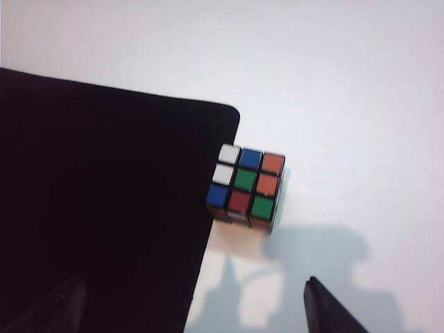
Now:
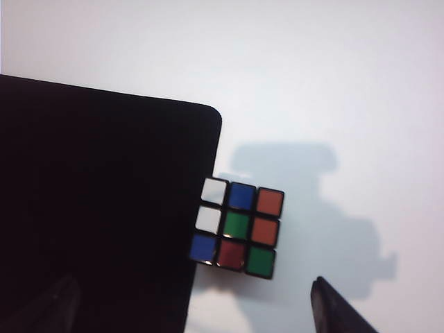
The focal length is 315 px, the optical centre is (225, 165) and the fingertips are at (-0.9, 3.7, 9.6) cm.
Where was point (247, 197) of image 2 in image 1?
[254, 159]
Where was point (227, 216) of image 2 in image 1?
[238, 173]
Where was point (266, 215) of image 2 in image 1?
[269, 173]
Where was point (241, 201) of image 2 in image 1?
[249, 162]
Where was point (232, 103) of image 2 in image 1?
[246, 105]
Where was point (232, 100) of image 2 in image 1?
[245, 102]
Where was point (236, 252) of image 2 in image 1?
[243, 200]
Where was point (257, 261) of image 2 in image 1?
[260, 207]
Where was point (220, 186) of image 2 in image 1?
[234, 151]
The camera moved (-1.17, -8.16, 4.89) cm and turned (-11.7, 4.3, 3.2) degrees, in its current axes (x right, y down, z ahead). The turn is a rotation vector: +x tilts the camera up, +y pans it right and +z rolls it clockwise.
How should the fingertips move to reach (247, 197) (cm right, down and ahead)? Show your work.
Match in image 1: (254, 159)
Lens distortion: small
Without the rotation = (254, 159) rotated by (11.7, -4.3, -3.2) degrees = (228, 93)
Parallax in y = 93 − 197 = -104 px
Pixels from centre = 93 − 165 = -72 px
Depth = (focal length × move down − pixels from centre × move ahead) ÷ parallax = (315 × (-8.16) − (-72) × 4.89) ÷ (-104) = (-2570.4 − (-352.08)) ÷ (-104) = -2218.32 ÷ (-104) = 21.3 cm
Right of the camera = (x − centre x) × depth ÷ focal length = (247 − 225) × 21.3 ÷ 315 = 1.5 cm
Down from the camera = (y − centre y) × depth ÷ focal length = (197 − 165) × 21.3 ÷ 315 = 2.2 cm
From the fingertips = (right, down, depth) − fingertips = (1.5, 2.2, 21.3) − (-0.9, 3.7, 9.6) = (2.4, -1.5, 11.7) cm
Between the fingers? no
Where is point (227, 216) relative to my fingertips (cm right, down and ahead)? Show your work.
Match in image 1: (238, 173)
Lens distortion: small
Without the rotation = (238, 173) rotated by (11.7, -4.3, -3.2) degrees = (213, 108)
Parallax in y = 108 − 216 = -108 px
Pixels from centre = 108 − 165 = -57 px
Depth = (focal length × move down − pixels from centre × move ahead) ÷ parallax = (315 × (-8.16) − (-57) × 4.89) ÷ (-108) = (-2570.4 − (-278.73)) ÷ (-108) = -2291.67 ÷ (-108) = 21.2 cm
Right of the camera = (x − centre x) × depth ÷ focal length = (227 − 225) × 21.2 ÷ 315 = 0.1 cm
Down from the camera = (y − centre y) × depth ÷ focal length = (216 − 165) × 21.2 ÷ 315 = 3.4 cm
From the fingertips = (right, down, depth) − fingertips = (0.1, 3.4, 21.2) − (-0.9, 3.7, 9.6) = (1.0, -0.3, 11.6) cm
Between the fingers? no
